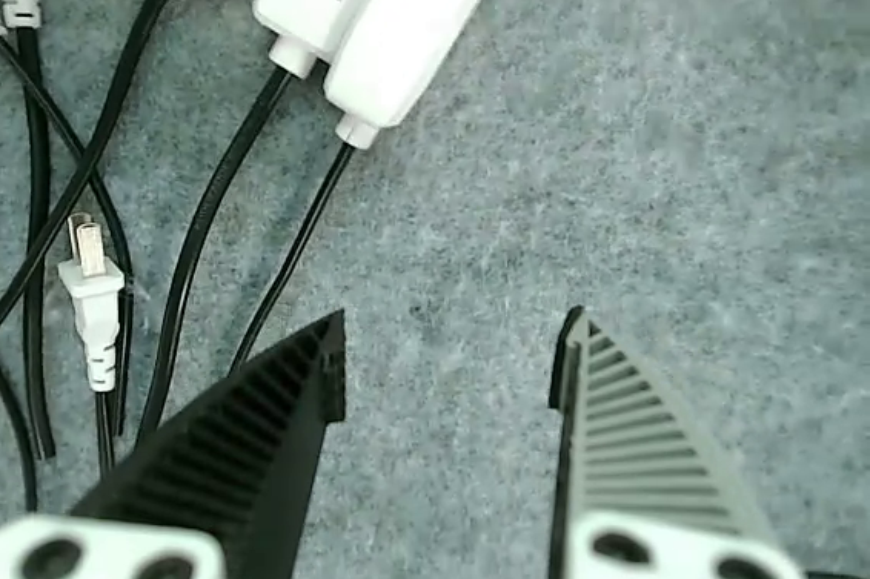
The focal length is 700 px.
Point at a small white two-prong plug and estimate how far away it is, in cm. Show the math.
Pixel: (92, 280)
Edges: (74, 214), (115, 360)
Span in the image = √((115 - 74)² + (360 - 214)²) = 152 px
Physical span ≈ 4.3 cm
Distance from the camera = focal length · physical span / span in the image = 700 · 4.3 / 152 = 19.8 cm
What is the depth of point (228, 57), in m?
0.196
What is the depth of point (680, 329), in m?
0.188
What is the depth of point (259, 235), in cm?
20.0
